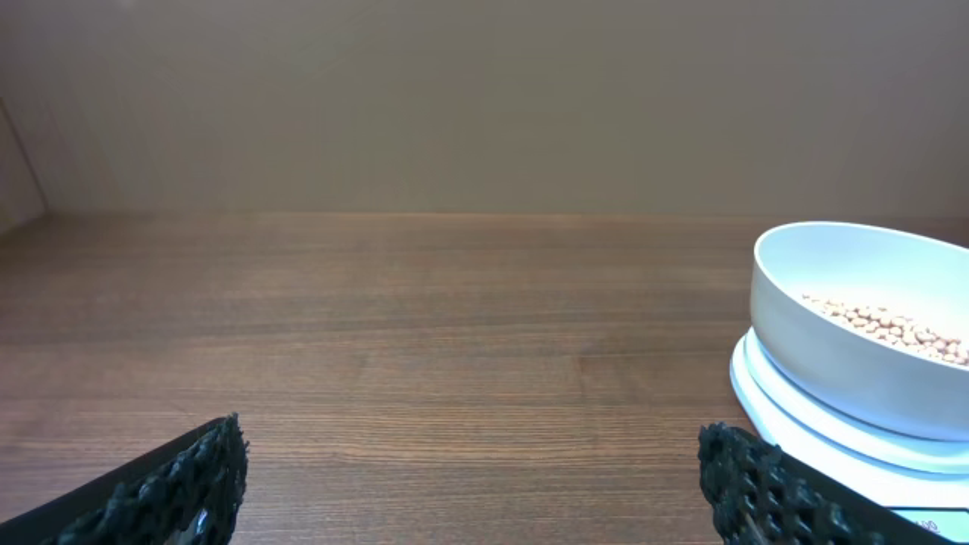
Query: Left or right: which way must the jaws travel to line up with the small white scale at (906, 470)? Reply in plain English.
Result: Right, judging by the image.
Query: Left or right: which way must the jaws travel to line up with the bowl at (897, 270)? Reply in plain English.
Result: Right, judging by the image.
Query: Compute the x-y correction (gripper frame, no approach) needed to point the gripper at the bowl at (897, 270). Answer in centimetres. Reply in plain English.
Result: Move the gripper 29 centimeters to the right and 8 centimeters down.
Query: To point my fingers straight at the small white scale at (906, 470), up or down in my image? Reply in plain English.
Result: That's a move down.
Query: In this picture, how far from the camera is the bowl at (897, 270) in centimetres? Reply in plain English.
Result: Roughly 34 centimeters.
